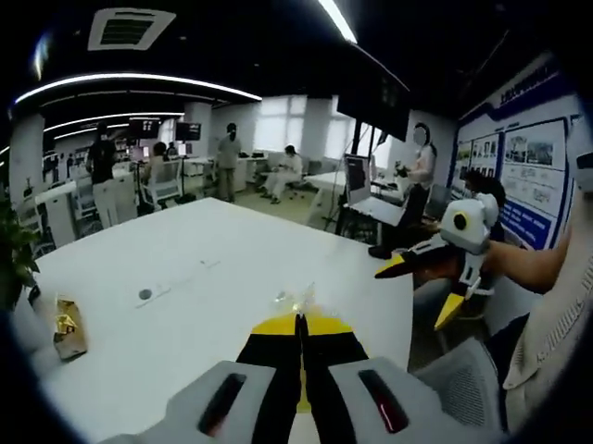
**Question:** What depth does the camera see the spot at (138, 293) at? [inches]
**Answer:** Depth: 14.0 inches.

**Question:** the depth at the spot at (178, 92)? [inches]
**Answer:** It's 156.2 inches away.

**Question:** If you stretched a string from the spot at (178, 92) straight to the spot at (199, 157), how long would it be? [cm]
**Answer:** About 292.8 centimeters, straight-line.

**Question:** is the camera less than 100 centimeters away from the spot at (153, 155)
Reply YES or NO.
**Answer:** NO

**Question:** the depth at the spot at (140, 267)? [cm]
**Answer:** Depth: 44.6 centimeters.

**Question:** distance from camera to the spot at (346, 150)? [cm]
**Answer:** Approximately 445.5 centimeters.

